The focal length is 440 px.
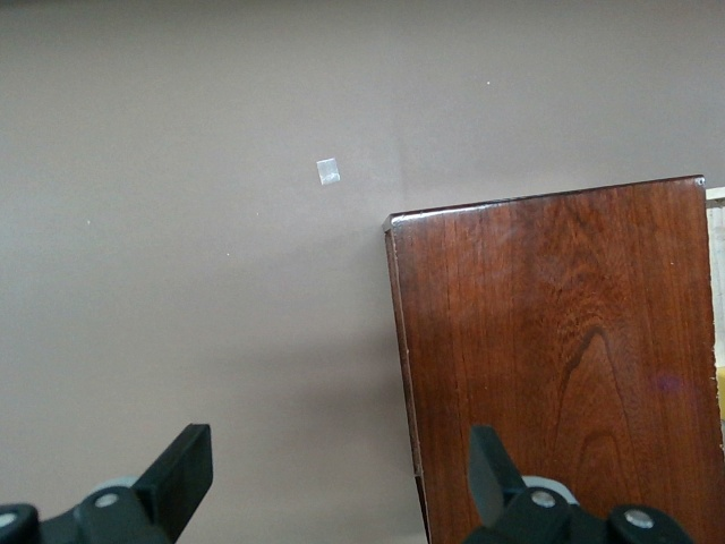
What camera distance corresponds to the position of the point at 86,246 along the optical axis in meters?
0.547

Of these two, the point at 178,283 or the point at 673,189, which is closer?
the point at 673,189

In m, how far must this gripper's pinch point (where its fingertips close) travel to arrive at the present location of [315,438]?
0.432

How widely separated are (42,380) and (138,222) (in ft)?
0.790

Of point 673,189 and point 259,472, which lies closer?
point 673,189

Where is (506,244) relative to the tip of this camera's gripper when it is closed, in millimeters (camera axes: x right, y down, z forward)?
(122, -88, 182)

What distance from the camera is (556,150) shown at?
1.779 feet

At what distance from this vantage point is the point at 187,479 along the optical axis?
0.133 m

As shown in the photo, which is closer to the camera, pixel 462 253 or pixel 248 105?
pixel 462 253

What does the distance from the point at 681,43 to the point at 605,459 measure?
1.654 feet

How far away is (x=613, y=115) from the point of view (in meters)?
0.539

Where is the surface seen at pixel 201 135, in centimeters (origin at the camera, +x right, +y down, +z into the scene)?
(-20.3, -17.4, 53.7)

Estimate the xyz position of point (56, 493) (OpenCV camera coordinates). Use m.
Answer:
(-0.406, 0.284, 0.570)

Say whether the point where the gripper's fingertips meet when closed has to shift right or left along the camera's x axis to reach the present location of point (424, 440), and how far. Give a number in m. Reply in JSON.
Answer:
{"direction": "right", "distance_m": 0.058}

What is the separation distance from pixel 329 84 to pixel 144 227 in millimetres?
289

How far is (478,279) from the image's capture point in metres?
0.348

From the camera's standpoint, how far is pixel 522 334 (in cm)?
35.2

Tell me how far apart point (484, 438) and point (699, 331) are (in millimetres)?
319

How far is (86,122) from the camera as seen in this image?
0.535 metres

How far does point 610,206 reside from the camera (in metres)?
0.346

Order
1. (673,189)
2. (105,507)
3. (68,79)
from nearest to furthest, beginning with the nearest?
(105,507) < (673,189) < (68,79)

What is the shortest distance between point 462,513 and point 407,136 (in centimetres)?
41.1

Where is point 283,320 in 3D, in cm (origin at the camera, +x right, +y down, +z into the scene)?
(-10.4, 5.5, 55.6)

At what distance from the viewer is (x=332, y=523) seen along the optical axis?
1.889ft

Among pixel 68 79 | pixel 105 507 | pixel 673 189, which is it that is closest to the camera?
pixel 105 507

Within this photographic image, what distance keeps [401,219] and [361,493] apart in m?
0.401

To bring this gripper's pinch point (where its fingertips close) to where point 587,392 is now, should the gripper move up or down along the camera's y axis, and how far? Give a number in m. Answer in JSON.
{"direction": "down", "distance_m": 0.032}
